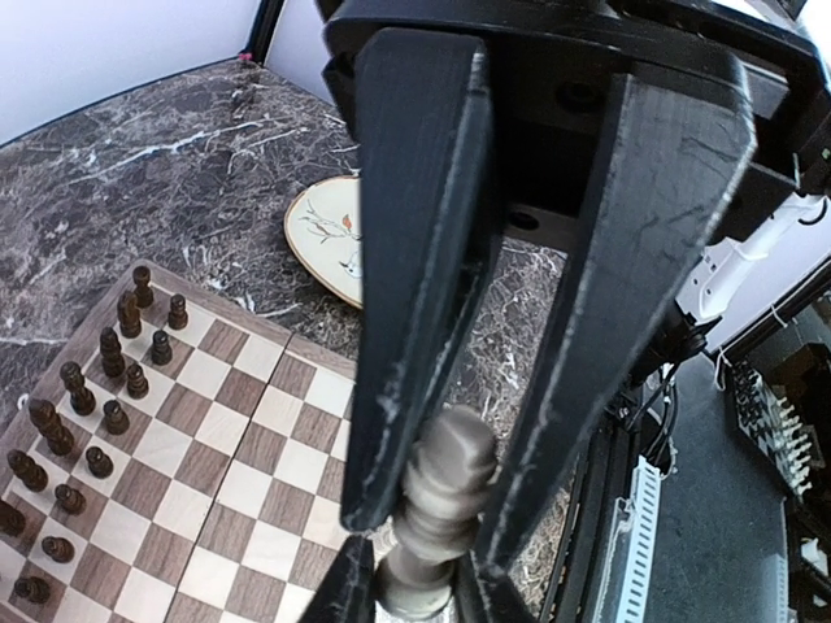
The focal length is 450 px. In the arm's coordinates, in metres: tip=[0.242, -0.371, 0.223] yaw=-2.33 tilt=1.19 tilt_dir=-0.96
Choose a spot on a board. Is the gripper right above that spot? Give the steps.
Board: pixel (212, 526)
Going straight down, the gripper lands at: (414, 549)
Error right in the image ≈ -0.044 m
Error up in the image ≈ 0.037 m
Image right, in the arm's axes = (cos(yaw), sin(yaw)) = (cos(-2.33), sin(-2.33)) = (-0.688, -0.725)
Image up, in the arm's axes = (-sin(yaw), cos(yaw)) = (0.725, -0.688)
Move = error right × image right + error up × image up = -0.044 × (-0.688, -0.725) + 0.037 × (0.725, -0.688) = (0.057, 0.006) m
Goal = tip + move = (0.242, -0.371) + (0.057, 0.006) = (0.299, -0.365) m
Distance to move = √(0.057² + 0.006²) = 0.057 m
Lined up (within 0.02 m)? 0.057 ≥ 0.02, so no
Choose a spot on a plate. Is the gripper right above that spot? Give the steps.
Plate: pixel (321, 221)
Going straight down, the gripper lands at: (414, 549)
Error right in the image ≈ -0.009 m
Error up in the image ≈ 0.347 m
Image right, in the arm's axes = (cos(yaw), sin(yaw)) = (cos(-2.33), sin(-2.33)) = (-0.688, -0.725)
Image up, in the arm's axes = (-sin(yaw), cos(yaw)) = (0.725, -0.688)
Move = error right × image right + error up × image up = -0.009 × (-0.688, -0.725) + 0.347 × (0.725, -0.688) = (0.258, -0.232) m
Goal = tip + move = (0.242, -0.371) + (0.258, -0.232) = (0.500, -0.603) m
Distance to move = √(0.258² + (-0.232)²) = 0.347 m
Lined up (within 0.02 m)? 0.347 ≥ 0.02, so no
